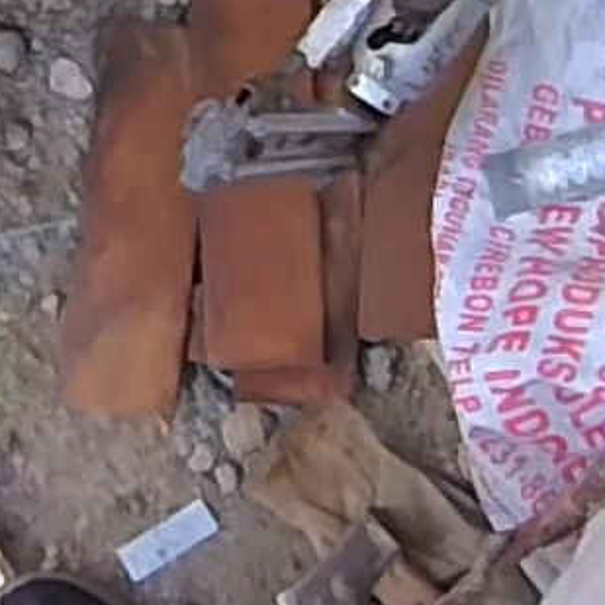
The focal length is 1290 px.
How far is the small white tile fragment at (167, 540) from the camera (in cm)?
80.3
